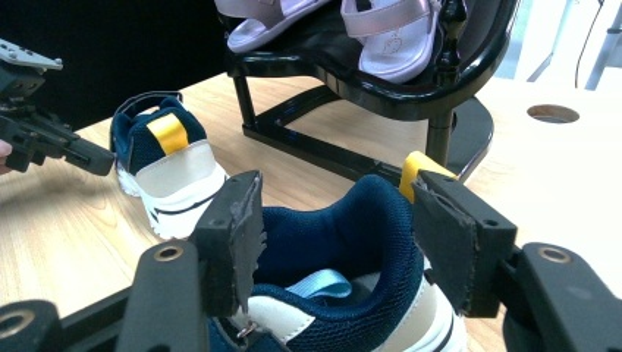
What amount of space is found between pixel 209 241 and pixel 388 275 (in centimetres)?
8.1

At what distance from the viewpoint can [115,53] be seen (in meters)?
1.05

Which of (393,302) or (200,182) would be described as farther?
(200,182)

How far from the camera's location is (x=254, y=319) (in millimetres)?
114

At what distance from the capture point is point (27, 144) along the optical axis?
29.6cm

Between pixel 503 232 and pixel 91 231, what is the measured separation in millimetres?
346

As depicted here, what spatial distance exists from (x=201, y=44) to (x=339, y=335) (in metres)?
1.32

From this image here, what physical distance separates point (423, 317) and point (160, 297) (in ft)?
0.41

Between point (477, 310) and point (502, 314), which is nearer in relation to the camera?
point (477, 310)

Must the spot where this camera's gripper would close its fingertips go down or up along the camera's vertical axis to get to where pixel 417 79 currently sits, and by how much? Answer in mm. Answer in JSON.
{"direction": "up", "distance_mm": 73}

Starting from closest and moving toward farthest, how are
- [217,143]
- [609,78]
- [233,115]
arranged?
[217,143] < [233,115] < [609,78]

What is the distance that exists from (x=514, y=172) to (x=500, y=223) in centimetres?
26.9

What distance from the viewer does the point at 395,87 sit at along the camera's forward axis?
0.724ft

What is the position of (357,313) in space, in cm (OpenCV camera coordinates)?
(1.8, 5.3, 12.2)

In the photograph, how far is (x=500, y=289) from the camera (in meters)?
0.07

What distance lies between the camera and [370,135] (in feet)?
1.24

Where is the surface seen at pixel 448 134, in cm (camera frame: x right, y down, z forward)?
(10.0, -3.0, 23.2)

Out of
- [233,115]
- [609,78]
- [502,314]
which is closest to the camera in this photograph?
[502,314]

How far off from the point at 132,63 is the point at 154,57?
7.7cm

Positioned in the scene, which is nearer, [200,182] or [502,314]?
[502,314]

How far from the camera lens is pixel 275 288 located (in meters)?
0.12

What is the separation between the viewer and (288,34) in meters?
0.33

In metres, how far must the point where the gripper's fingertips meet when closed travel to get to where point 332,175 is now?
0.21

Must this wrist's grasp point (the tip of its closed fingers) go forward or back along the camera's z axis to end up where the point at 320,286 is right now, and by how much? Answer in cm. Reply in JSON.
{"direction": "forward", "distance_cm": 5.1}

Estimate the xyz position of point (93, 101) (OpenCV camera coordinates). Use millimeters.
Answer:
(-726, -246, 1059)

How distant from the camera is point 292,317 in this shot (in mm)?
115

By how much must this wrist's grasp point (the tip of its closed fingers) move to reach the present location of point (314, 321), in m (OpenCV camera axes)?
(-0.007, 0.047, 0.004)
